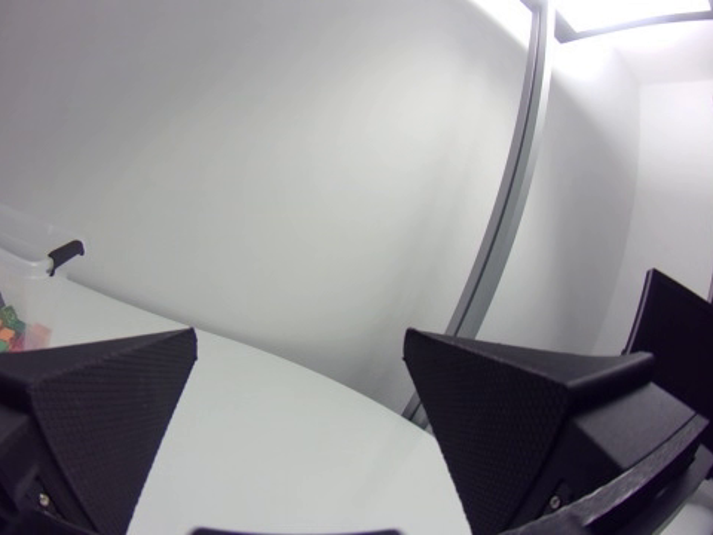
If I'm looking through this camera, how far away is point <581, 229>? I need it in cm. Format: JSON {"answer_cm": 118.0}
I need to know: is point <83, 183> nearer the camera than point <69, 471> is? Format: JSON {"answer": false}
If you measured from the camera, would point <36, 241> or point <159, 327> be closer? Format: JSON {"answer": "point <36, 241>"}
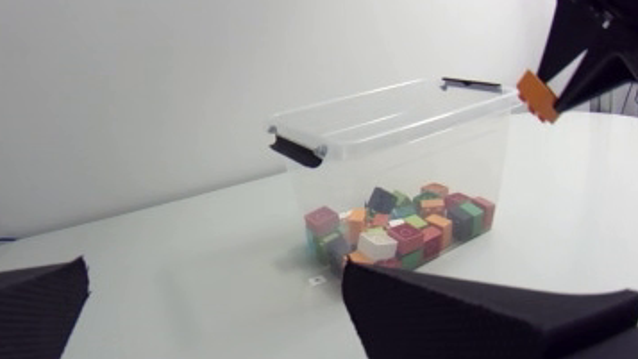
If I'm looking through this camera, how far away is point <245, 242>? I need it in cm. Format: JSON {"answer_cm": 56.9}
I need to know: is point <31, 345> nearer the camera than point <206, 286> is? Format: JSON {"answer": true}
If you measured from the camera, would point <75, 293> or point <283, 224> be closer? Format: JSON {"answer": "point <75, 293>"}
